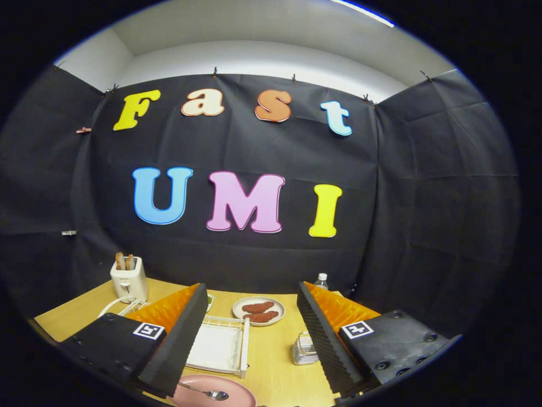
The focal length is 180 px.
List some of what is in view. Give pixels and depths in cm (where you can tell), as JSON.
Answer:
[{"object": "wooden table", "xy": [273, 356]}, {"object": "white dish rack", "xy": [223, 346], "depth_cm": 35.8}, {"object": "bottle", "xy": [322, 281], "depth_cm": 57.7}, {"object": "wire basket", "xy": [304, 347]}, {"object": "metal spoon", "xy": [212, 394]}, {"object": "white toaster", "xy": [129, 279], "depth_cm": 44.7}]

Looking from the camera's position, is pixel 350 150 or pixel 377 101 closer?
pixel 350 150

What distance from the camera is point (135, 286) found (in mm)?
460

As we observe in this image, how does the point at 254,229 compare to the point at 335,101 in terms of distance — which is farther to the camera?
the point at 335,101

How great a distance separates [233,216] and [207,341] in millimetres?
611

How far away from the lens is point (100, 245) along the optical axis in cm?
67.2

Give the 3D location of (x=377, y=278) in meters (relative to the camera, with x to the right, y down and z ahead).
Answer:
(0.645, 0.491, 0.874)

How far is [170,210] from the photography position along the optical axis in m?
0.772

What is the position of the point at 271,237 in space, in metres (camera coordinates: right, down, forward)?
(0.003, 0.183, 0.867)

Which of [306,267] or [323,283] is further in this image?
[306,267]

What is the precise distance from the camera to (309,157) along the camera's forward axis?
920 mm

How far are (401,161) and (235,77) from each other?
3.696 feet

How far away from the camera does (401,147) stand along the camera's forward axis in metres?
0.862

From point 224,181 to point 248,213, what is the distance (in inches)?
8.08

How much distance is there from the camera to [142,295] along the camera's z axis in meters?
0.483

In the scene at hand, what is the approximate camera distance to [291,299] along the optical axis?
0.738 metres

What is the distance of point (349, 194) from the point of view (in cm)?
96.4

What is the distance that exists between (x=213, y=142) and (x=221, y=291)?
2.693ft
